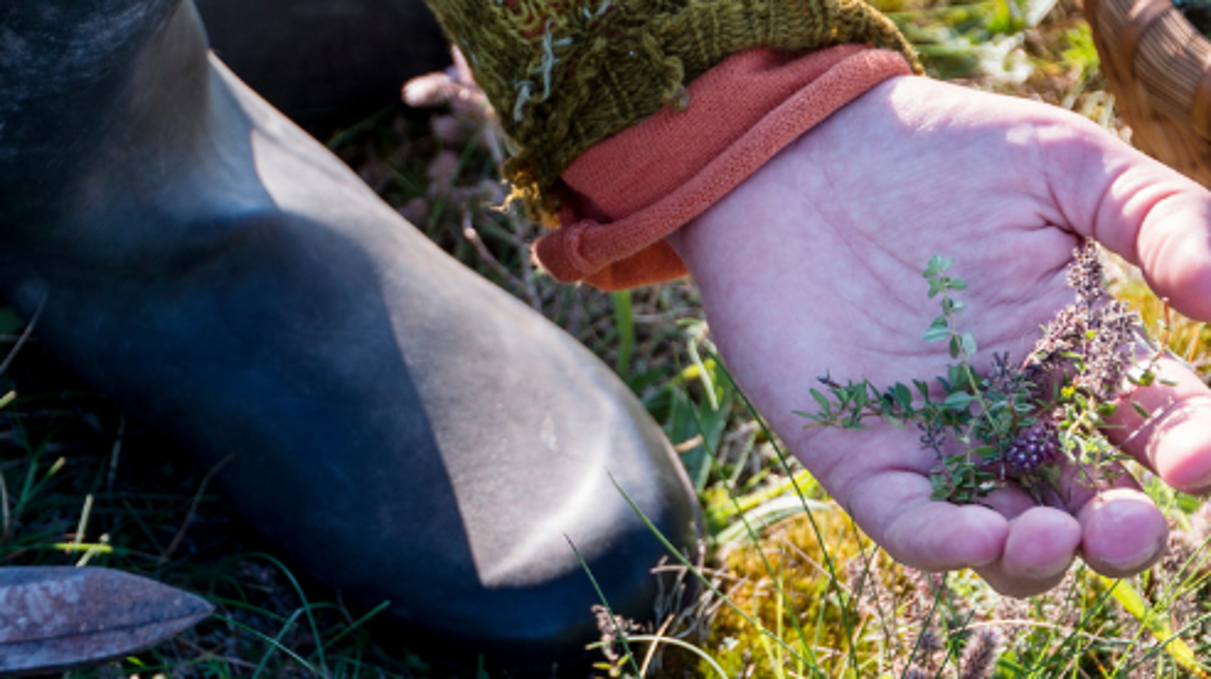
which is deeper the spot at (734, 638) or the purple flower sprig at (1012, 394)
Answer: As for the spot at (734, 638) and the purple flower sprig at (1012, 394), the farther away is the spot at (734, 638).
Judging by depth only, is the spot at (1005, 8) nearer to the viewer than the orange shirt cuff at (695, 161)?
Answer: no
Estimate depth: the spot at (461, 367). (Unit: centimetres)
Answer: Measured from the camera, the spot at (461, 367) is 62.4 centimetres away.
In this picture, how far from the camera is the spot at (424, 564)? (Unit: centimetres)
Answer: In camera coordinates, the spot at (424, 564) has a depth of 58.7 centimetres.
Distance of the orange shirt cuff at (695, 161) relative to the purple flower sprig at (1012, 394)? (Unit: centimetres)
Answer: The distance of the purple flower sprig at (1012, 394) from the orange shirt cuff at (695, 161) is about 10.7 centimetres.
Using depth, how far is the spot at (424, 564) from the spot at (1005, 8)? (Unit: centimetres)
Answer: Measured in 3D, the distance from the spot at (424, 564) to the spot at (1005, 8) is 31.7 centimetres.
